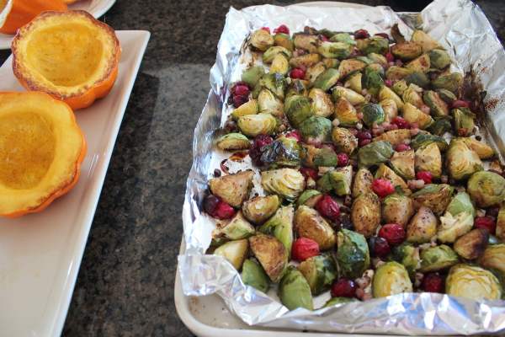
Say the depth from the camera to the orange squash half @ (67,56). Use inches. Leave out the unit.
25.4
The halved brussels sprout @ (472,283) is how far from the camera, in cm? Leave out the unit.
49.3
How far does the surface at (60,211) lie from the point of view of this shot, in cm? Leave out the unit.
55.7
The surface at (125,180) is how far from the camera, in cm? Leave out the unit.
61.3
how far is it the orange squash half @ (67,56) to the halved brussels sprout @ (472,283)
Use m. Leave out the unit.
0.421
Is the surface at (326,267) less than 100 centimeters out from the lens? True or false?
true
